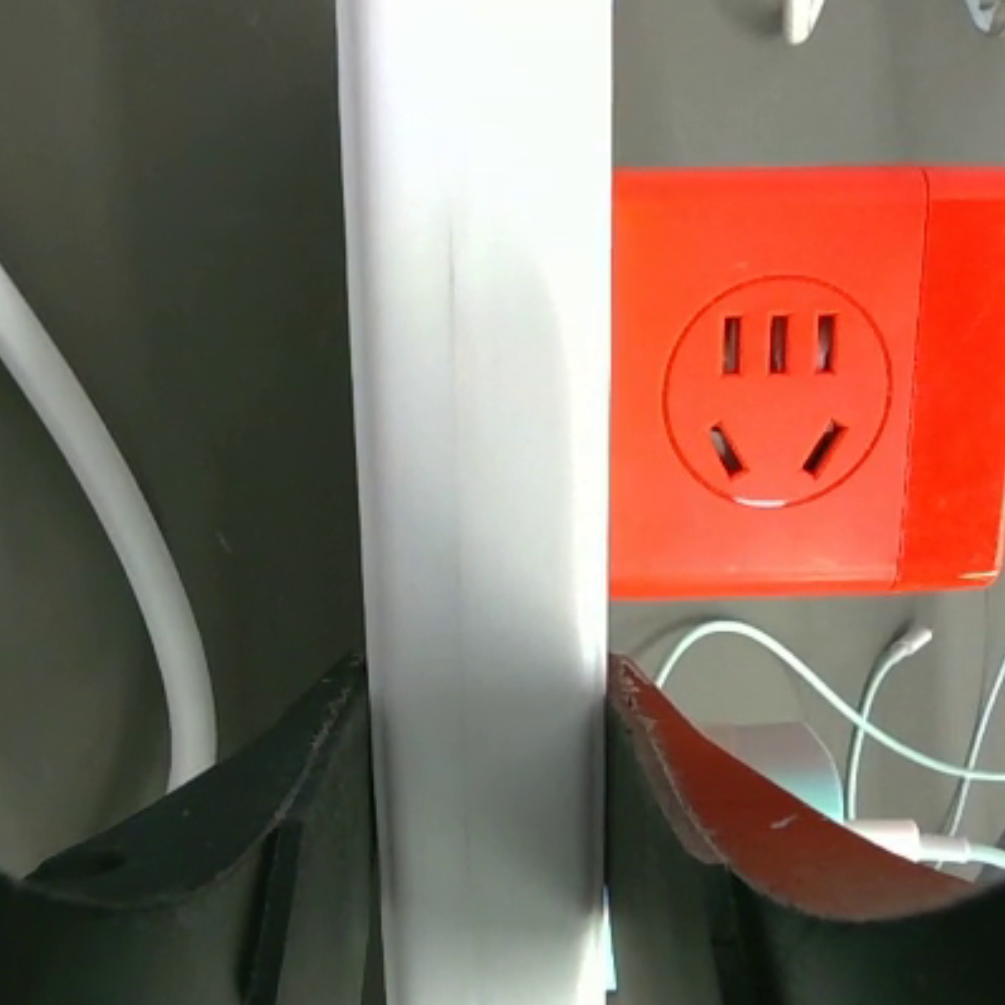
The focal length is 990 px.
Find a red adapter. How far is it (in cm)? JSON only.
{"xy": [819, 321], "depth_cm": 13.2}
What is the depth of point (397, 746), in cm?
11.8
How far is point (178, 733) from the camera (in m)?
0.15
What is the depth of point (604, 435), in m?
0.11
